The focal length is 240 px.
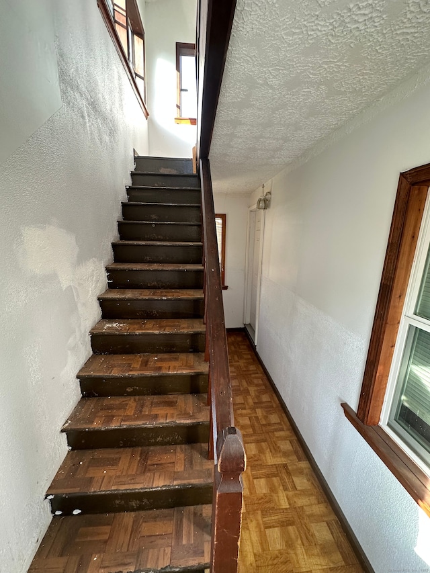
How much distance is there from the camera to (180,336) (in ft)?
5.08

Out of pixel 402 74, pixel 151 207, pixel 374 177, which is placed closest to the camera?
pixel 402 74

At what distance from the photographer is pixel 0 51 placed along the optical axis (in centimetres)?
73

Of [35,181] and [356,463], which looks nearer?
[35,181]

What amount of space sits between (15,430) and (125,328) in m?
0.76

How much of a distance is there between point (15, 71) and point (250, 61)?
32.3 inches

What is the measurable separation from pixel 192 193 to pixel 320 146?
1.14 metres

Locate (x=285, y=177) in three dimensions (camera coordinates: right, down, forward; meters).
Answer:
(0.70, -1.09, 2.36)

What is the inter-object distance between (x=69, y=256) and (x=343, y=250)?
1.54 m

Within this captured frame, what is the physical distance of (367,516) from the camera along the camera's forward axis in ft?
4.00

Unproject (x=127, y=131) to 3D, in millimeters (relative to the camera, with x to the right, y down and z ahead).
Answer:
(-873, -1545, 2365)

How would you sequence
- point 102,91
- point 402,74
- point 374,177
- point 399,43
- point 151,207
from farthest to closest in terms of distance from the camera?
1. point 151,207
2. point 102,91
3. point 374,177
4. point 402,74
5. point 399,43

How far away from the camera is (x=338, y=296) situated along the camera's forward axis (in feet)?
4.82

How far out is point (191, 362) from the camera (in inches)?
57.8

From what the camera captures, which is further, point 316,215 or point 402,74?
point 316,215

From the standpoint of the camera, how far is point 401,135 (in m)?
1.03

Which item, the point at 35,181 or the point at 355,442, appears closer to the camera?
the point at 35,181

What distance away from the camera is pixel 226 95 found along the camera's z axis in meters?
1.12

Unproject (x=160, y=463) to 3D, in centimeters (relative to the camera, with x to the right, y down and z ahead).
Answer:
(-27, 87, 117)

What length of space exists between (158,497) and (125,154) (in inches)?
103

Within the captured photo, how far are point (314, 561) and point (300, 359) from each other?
1.13 m

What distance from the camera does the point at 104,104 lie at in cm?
171

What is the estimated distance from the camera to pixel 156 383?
1376 millimetres
